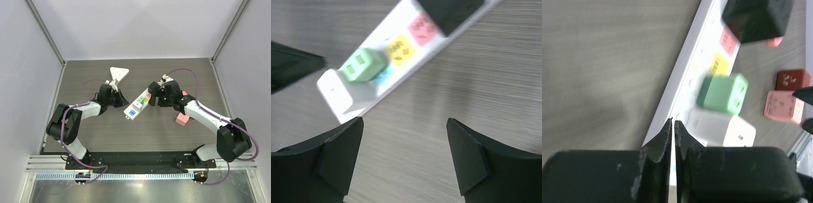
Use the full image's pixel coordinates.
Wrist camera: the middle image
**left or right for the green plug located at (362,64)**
left

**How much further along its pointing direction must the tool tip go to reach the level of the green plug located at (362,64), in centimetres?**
7.5 centimetres

